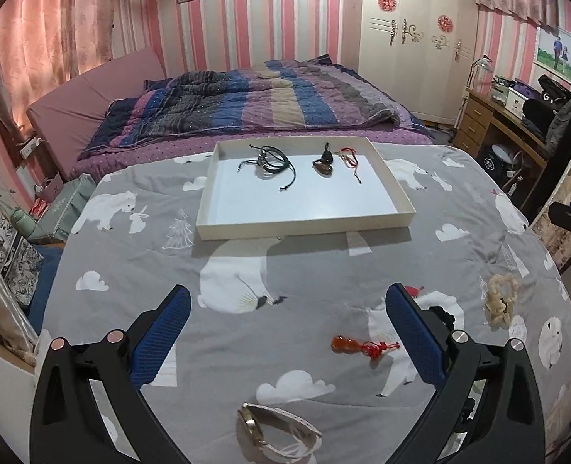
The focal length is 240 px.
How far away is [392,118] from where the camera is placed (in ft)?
3.667

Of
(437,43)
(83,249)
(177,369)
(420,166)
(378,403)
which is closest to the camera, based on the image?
(378,403)

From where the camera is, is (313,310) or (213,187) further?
(213,187)

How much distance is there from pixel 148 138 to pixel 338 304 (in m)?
1.304

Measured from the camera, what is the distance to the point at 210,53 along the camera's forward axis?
2.115 metres

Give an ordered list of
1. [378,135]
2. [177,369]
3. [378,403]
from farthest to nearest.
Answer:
1. [378,135]
2. [177,369]
3. [378,403]

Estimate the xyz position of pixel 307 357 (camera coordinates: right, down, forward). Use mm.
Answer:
(23, 137, 234)

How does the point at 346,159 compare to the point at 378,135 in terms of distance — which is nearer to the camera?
the point at 346,159

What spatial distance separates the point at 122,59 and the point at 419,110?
3252 mm

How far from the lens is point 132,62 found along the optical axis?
1.526 metres

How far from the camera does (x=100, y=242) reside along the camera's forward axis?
326mm

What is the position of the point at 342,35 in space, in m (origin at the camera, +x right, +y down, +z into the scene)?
(0.669, -2.291, 2.037)

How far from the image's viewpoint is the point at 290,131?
3.595 feet

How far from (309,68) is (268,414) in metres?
2.414

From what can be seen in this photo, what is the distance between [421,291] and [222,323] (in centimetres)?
26.0

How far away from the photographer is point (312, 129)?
3.611 ft

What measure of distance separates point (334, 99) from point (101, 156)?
1436 millimetres

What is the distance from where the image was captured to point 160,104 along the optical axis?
1308mm

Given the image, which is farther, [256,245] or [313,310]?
[256,245]

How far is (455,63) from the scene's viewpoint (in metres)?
1.714

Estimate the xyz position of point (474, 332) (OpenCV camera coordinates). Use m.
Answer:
(0.260, 0.143, 0.231)

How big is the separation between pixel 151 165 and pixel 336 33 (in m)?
2.835

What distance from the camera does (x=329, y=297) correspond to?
0.282m
